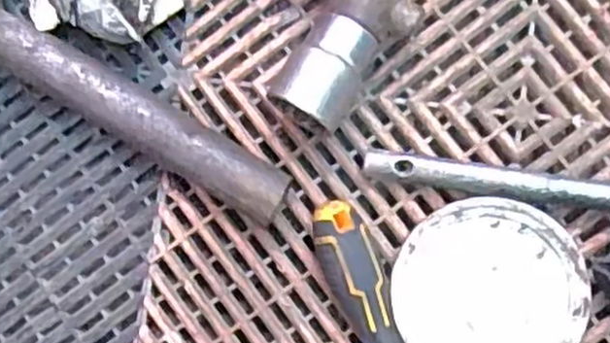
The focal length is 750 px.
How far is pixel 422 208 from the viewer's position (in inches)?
17.16

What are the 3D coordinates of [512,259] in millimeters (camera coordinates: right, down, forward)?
(112, 48, 411)

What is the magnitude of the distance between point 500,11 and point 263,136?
0.155 meters

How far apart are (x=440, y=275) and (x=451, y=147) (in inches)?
2.93

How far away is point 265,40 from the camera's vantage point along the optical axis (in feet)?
1.499

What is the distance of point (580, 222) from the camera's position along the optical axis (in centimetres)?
42.4

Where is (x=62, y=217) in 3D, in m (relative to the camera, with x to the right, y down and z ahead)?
(-0.149, 0.028, 0.448)

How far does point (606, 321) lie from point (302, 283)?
16.9 cm

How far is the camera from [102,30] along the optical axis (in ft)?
1.400

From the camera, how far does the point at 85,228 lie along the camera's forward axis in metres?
0.445

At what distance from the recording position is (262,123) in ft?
1.469

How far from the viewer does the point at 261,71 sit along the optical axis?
45.3cm

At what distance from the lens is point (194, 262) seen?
17.25 inches

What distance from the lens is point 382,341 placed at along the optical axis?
0.400 metres

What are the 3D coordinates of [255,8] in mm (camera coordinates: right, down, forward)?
(-31, -99, 458)
